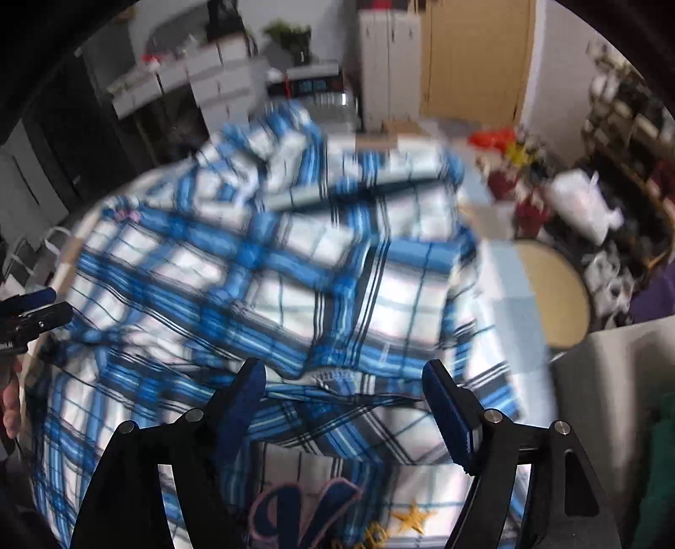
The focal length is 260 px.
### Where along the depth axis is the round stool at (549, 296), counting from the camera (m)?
0.381 m

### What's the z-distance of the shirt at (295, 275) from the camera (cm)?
18.1 cm

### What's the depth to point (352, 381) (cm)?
14.1 cm

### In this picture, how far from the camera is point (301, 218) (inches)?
8.3 in

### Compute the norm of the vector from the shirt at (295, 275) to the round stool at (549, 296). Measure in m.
0.464 m

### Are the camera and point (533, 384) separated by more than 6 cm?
Yep

